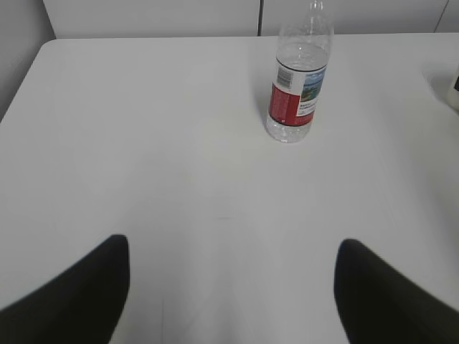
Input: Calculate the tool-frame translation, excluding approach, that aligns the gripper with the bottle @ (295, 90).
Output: right: 0.073 m, up: 0.004 m
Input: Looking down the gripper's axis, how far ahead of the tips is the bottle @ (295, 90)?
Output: 0.333 m
